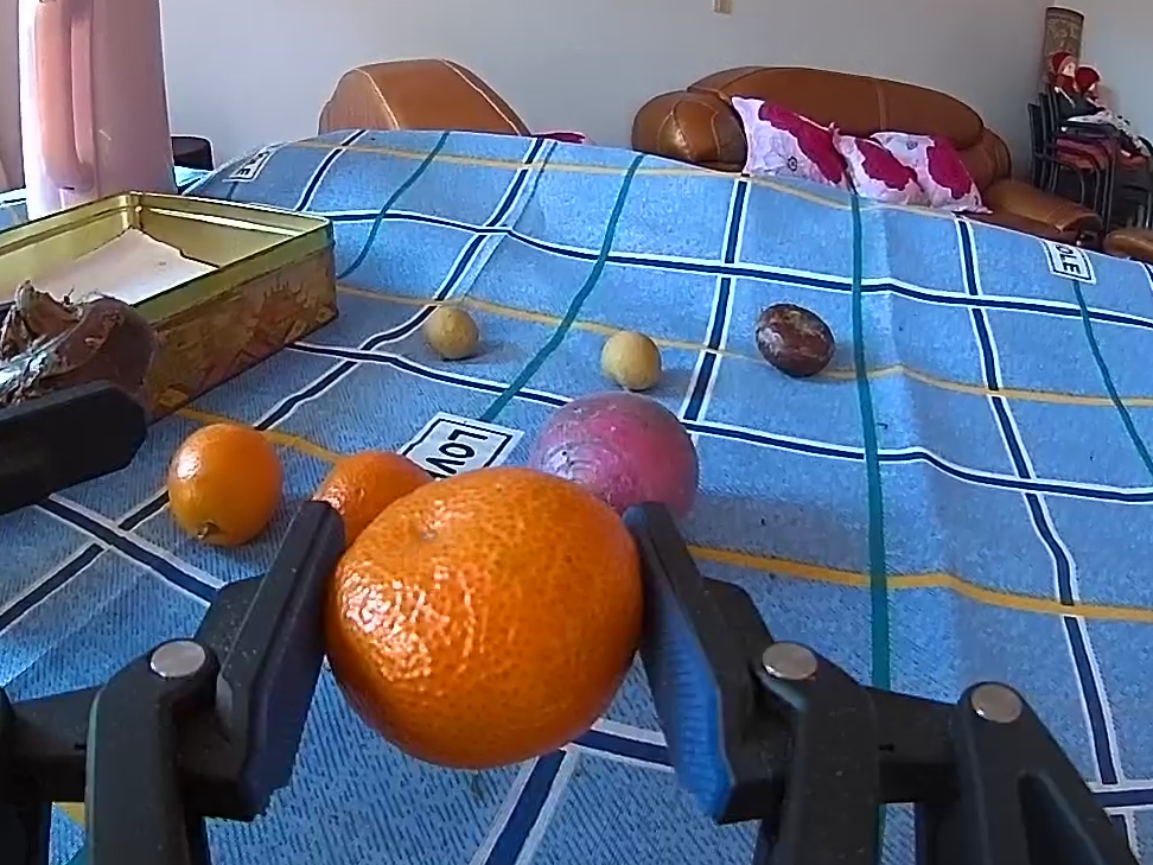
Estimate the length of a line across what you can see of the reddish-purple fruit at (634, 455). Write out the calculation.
True span ≈ 4.8 cm
Endpoints: (555, 413), (697, 489)
Apparent span = √((697 − 555)² + (489 − 413)²) = 161 px
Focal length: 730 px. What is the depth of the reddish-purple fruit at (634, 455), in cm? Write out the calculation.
Depth = focal length × true span ÷ apparent span = 730 × 4.8 ÷ 161 = 21.8 cm
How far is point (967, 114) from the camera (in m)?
2.837
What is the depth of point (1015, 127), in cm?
322.9
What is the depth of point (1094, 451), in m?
0.243
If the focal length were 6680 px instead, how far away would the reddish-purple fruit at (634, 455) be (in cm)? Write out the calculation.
Depth = focal length × true span ÷ apparent span = 6680 × 4.8 ÷ 161 = 199.2 cm
